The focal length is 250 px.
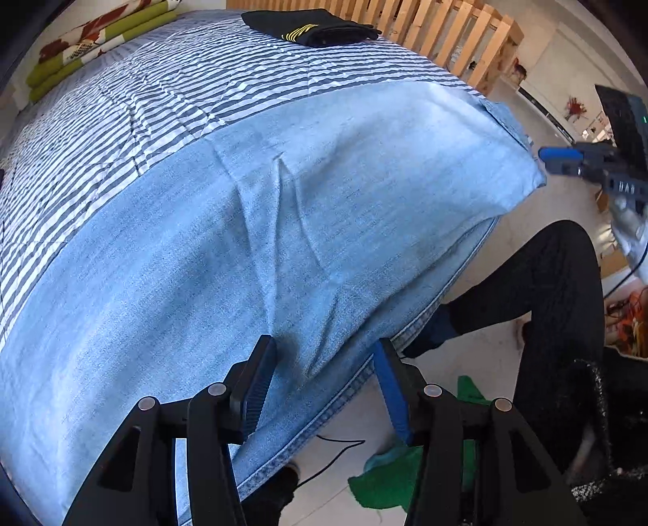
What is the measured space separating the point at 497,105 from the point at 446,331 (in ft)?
1.678

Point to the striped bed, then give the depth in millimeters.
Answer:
[169, 93], 247 millimeters

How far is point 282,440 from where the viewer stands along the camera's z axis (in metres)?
0.110

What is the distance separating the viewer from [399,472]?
28.7 centimetres

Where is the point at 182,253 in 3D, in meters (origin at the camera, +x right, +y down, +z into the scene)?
(-0.089, -0.014, 0.140)

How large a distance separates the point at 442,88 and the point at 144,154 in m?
0.417

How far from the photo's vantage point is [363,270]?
0.488 feet

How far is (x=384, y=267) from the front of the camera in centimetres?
15.1

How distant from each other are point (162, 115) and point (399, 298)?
352 mm

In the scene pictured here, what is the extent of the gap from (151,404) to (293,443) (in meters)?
0.079

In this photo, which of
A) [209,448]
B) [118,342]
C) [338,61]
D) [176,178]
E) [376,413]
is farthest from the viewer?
[376,413]

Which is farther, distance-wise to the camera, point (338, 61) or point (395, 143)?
point (338, 61)

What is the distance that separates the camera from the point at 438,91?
26.6 cm

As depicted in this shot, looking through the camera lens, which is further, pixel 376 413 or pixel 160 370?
pixel 376 413

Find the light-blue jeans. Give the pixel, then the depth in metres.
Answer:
(283,225), 0.159 metres

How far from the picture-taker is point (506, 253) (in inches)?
31.47

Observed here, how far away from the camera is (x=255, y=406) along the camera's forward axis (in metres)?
0.079

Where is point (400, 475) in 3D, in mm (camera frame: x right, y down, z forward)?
(121, 314, 282)

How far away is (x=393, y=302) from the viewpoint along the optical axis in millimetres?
143
